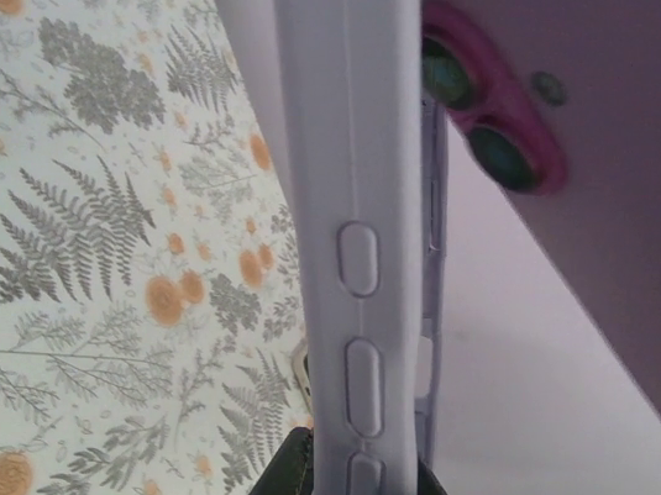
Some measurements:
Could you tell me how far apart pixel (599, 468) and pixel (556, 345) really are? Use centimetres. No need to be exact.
approx. 19 cm
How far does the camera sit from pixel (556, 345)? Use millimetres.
approx. 688 mm
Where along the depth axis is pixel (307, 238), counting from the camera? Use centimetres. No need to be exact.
approx. 5 cm
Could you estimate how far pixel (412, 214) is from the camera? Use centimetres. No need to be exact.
approx. 5 cm
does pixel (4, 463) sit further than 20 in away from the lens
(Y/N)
N
